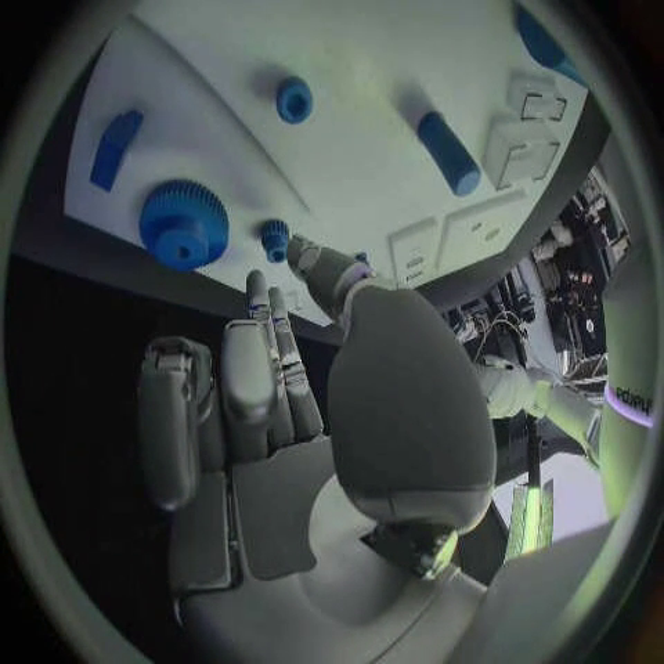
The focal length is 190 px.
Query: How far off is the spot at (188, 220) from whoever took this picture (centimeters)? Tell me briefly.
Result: 8.3 centimeters.
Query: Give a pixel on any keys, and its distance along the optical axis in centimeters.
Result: I can't see the keys here.
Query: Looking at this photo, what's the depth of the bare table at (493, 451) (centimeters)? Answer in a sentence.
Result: I don't see the bare table anywhere in the frame.
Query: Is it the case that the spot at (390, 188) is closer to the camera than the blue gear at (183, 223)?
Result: No.
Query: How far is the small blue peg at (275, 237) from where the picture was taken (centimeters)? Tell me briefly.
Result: 11.8 centimeters or so.
